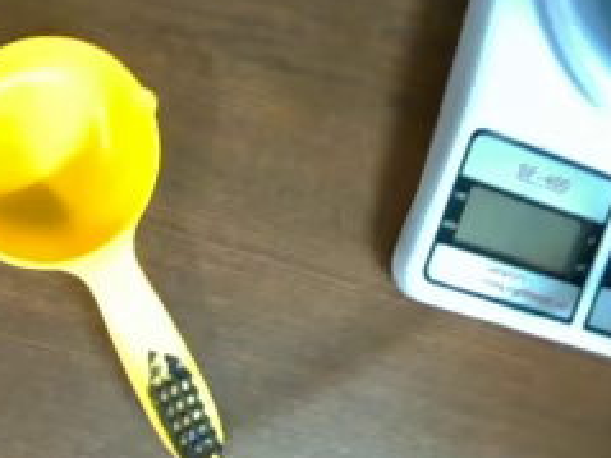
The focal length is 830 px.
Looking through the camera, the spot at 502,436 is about 13.4 in away.
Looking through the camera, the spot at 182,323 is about 11.0 in away.
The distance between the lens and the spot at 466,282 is 12.2 in.
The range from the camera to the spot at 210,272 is 11.1 in.
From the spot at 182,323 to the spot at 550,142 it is 5.7 in.
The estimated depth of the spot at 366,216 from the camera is 12.2 in.
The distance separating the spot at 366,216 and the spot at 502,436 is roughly 4.1 in.
